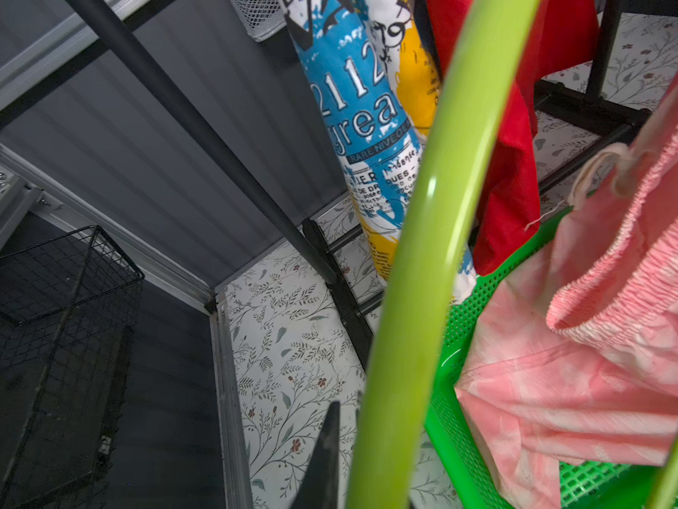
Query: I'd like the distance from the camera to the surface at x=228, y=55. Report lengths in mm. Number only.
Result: 486
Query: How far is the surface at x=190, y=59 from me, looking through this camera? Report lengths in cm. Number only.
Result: 47.1
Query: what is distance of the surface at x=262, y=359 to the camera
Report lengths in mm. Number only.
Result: 544
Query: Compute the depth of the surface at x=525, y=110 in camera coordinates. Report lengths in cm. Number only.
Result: 21.1
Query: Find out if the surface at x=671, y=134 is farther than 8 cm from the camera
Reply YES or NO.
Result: YES
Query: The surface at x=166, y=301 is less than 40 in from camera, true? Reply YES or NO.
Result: YES
